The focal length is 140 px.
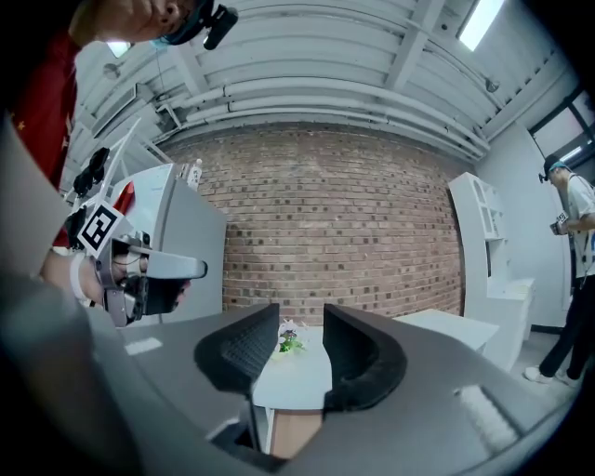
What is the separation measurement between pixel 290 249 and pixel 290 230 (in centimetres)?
13.5

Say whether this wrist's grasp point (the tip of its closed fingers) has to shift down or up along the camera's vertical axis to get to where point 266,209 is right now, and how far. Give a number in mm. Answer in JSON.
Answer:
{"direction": "up", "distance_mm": 244}

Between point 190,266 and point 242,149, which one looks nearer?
point 190,266

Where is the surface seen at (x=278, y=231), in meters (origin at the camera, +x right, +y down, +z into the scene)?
(-0.145, -0.028, 0.953)

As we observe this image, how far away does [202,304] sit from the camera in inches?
23.00

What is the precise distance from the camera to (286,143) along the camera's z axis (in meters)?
1.115

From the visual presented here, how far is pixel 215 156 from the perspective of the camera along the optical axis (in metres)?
1.099

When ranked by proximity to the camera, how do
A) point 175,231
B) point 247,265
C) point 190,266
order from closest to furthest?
point 190,266 < point 175,231 < point 247,265

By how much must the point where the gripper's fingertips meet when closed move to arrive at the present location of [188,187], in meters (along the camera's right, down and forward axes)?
(-0.480, -0.266, 0.394)

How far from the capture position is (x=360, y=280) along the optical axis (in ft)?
2.916

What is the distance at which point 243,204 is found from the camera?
3.267ft

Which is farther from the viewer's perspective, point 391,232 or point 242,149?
point 242,149

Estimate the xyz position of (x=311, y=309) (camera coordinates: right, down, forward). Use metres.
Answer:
(0.081, 0.478, 0.853)

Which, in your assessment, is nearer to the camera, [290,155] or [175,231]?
[175,231]

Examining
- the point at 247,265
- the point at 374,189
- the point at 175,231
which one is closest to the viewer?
the point at 175,231

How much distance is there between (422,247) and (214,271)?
1.522 m

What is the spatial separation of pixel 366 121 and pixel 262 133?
1.118 metres

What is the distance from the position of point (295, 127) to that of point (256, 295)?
1.495 metres

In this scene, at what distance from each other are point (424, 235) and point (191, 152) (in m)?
2.349

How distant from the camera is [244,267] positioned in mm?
905

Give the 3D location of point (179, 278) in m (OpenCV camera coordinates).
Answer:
(-0.153, 0.054, 0.143)

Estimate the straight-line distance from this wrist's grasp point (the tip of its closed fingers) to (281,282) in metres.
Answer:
0.827

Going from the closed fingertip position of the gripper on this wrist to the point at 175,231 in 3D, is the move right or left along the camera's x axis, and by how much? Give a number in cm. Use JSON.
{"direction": "left", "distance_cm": 47.0}

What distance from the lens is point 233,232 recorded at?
37.47 inches

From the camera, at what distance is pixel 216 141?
1.144 m

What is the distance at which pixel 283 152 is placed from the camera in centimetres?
109.2

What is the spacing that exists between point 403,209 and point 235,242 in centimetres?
134.1
